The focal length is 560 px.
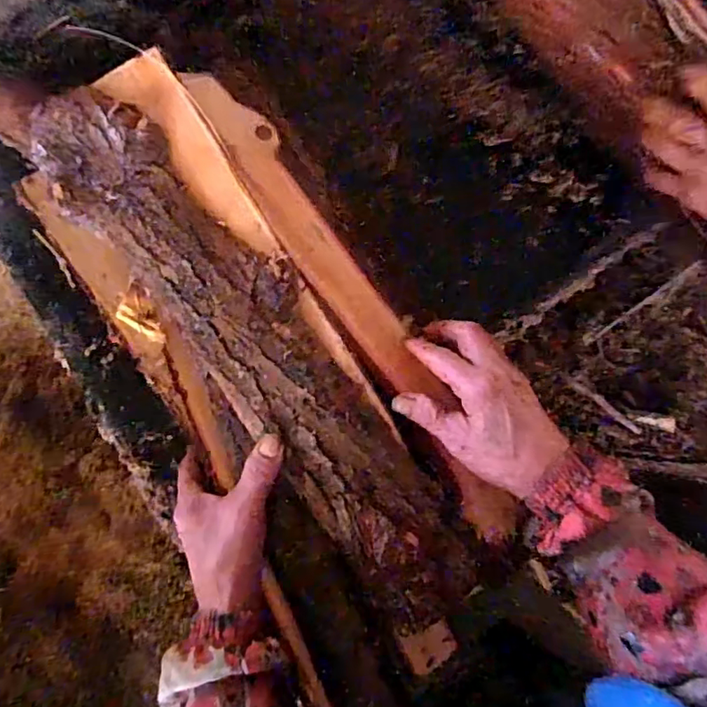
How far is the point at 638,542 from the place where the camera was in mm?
351

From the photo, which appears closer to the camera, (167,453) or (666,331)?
(167,453)

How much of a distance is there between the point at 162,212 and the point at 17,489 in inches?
46.83

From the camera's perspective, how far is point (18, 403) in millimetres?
1380

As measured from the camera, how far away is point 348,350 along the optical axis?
1.415 ft

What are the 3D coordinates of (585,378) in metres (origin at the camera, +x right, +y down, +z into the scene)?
(0.582, 0.060, 1.380)

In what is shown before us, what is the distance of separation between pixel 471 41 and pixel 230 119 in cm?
28.4

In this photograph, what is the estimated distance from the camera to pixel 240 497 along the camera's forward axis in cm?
41.2

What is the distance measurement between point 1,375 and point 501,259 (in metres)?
1.294

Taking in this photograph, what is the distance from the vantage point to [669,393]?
150.5 cm

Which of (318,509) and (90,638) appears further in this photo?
(90,638)

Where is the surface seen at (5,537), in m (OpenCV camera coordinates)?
(-0.796, 0.421, 1.306)

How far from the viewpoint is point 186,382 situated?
0.456 m

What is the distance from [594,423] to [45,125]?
4.364 feet

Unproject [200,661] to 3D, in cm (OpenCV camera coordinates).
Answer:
(-9.8, 19.8, 36.6)

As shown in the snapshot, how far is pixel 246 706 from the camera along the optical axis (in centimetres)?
36.3

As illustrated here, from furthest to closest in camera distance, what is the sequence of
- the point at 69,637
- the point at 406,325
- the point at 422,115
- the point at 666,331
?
the point at 666,331, the point at 69,637, the point at 422,115, the point at 406,325

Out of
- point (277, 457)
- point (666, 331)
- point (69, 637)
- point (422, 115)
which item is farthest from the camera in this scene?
point (666, 331)

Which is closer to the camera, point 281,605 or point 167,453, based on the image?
point 281,605

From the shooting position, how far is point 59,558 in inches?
51.70

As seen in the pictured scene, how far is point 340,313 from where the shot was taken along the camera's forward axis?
441 millimetres

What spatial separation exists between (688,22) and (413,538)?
496 millimetres

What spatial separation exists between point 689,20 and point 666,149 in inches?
5.08
